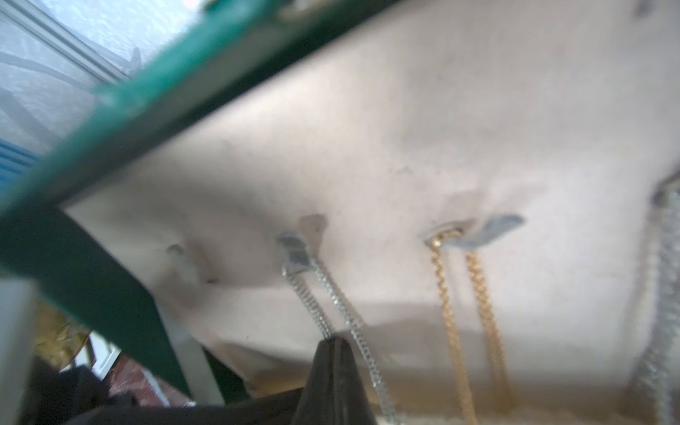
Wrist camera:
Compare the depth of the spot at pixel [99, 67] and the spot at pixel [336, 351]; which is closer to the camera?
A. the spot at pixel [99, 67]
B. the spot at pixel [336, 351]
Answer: B. the spot at pixel [336, 351]
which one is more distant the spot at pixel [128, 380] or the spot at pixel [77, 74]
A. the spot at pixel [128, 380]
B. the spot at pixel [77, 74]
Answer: B. the spot at pixel [77, 74]
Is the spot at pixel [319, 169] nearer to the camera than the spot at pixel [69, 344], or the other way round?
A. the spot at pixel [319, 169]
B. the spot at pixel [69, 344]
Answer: A. the spot at pixel [319, 169]
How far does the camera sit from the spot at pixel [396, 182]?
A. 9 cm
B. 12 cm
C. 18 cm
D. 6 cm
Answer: D. 6 cm
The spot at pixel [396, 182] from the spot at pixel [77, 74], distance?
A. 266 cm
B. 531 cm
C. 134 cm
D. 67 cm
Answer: D. 67 cm
